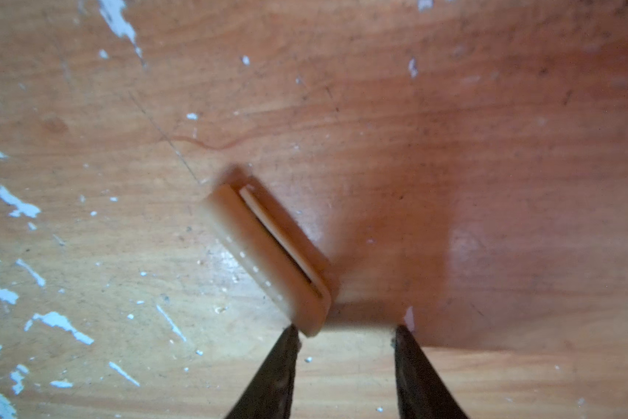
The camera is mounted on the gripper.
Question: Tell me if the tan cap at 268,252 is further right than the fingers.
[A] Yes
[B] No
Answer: B

